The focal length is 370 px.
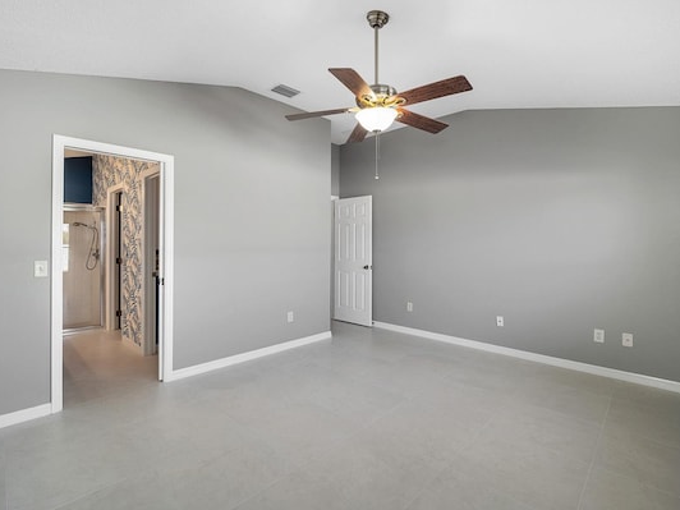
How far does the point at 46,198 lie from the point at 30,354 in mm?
1137

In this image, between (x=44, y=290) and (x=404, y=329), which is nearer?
(x=44, y=290)

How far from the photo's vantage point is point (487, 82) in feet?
11.2

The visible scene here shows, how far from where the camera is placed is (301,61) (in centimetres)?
306

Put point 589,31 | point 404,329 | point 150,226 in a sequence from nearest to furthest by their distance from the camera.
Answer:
point 589,31, point 150,226, point 404,329

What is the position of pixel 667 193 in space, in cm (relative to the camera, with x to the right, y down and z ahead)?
(293, -55, 335)

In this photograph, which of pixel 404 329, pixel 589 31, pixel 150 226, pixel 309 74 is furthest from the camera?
pixel 404 329

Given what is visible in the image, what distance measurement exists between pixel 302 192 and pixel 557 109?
291 centimetres

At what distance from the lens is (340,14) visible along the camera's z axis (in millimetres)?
2341

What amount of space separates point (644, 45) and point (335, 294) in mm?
4578

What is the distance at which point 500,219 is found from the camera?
431 centimetres

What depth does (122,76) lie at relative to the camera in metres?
2.96

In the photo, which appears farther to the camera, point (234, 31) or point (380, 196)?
point (380, 196)

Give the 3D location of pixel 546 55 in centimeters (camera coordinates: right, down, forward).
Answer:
(153, -148, 274)

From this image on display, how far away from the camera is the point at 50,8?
1.91 metres

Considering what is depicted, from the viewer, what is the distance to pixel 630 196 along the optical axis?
351 cm

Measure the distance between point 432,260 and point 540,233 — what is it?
4.29ft

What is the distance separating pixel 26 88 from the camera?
2.54 meters

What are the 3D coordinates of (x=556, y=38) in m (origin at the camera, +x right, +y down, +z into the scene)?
(1.45, -1.45, 2.48)

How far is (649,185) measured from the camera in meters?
3.42

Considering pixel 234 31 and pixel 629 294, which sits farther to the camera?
pixel 629 294

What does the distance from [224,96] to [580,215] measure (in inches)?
150

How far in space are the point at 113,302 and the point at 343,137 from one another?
4147 millimetres
